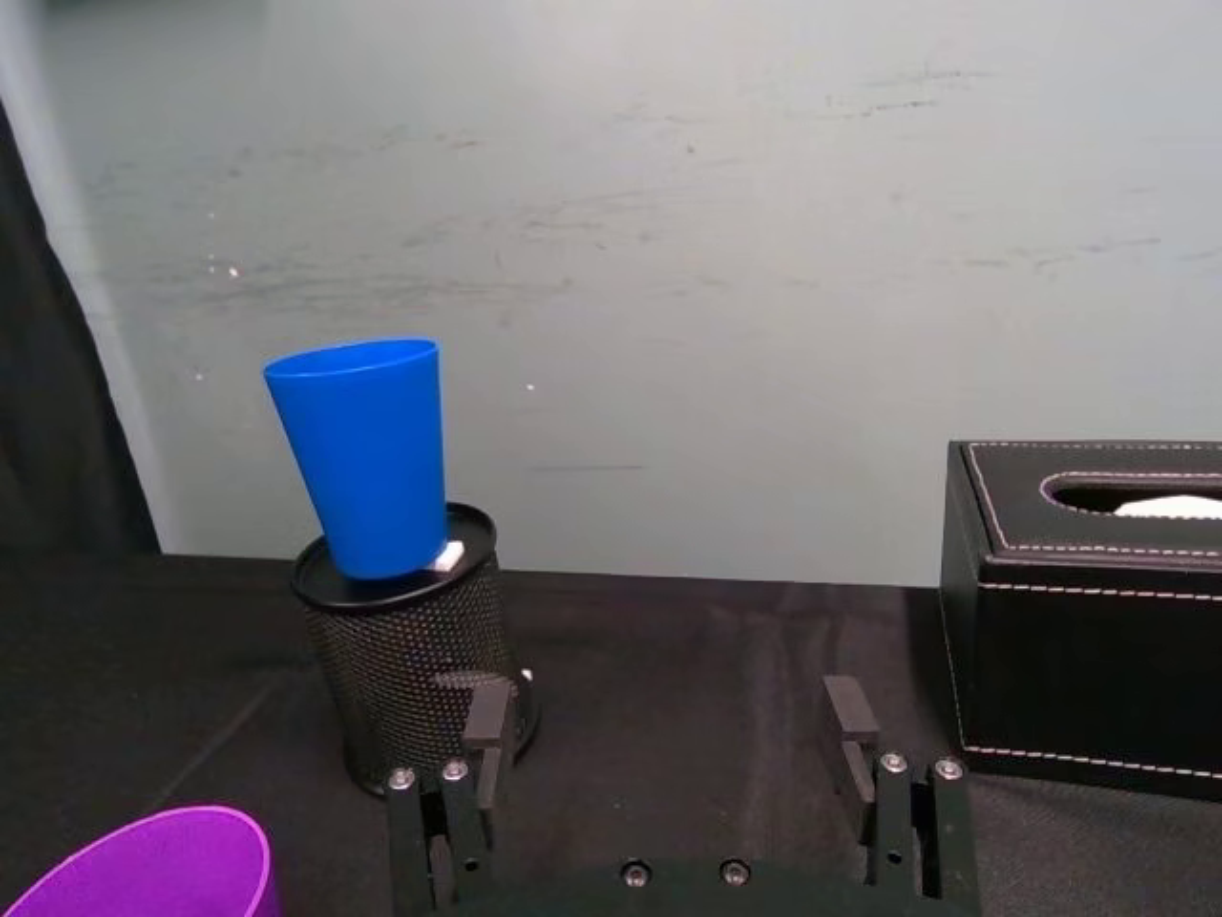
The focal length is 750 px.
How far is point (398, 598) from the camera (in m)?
0.269
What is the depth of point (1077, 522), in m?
0.280
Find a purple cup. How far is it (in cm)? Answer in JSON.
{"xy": [197, 860], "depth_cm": 20.0}
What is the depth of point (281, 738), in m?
0.357
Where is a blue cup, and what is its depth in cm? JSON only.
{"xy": [358, 405], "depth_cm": 24.8}
